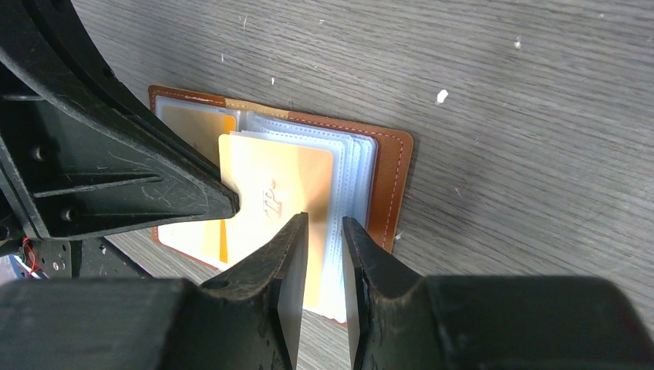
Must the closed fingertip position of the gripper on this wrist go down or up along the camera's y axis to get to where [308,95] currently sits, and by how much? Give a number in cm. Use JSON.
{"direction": "up", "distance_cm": 5.9}

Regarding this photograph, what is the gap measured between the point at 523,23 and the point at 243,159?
0.403ft

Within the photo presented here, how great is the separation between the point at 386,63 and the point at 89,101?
0.12 meters

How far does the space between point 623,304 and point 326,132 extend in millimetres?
123

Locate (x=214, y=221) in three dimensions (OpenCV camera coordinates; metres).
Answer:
(-0.064, 0.020, 0.184)

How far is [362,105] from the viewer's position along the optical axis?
14.4 cm

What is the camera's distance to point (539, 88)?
11.2 centimetres

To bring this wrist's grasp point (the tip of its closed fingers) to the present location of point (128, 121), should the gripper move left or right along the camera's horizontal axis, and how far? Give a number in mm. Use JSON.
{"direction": "left", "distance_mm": 83}

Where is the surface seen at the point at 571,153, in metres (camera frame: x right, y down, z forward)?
(0.082, -0.011, 0.112)

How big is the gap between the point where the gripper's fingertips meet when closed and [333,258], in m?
0.02

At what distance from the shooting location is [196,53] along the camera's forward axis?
183 millimetres

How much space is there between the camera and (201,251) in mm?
198

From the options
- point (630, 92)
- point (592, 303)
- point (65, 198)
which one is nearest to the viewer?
point (592, 303)

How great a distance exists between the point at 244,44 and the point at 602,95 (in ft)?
0.49

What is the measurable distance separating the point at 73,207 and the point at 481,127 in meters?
0.18

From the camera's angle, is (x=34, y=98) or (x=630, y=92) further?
(x=34, y=98)

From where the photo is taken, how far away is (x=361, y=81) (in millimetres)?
141

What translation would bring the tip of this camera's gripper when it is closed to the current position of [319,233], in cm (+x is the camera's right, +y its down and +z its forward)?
(-0.1, 0.5, 0.7)

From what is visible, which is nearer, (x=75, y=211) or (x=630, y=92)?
(x=630, y=92)

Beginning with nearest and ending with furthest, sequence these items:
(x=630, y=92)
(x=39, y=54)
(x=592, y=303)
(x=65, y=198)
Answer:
(x=592, y=303) → (x=630, y=92) → (x=39, y=54) → (x=65, y=198)

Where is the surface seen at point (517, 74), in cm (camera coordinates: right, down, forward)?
(6.5, -3.9, 11.4)

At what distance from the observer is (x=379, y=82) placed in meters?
0.14

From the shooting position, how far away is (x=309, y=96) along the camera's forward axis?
155 millimetres

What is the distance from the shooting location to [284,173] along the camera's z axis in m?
0.15

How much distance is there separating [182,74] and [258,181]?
0.283 ft

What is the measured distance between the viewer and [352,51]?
140 millimetres
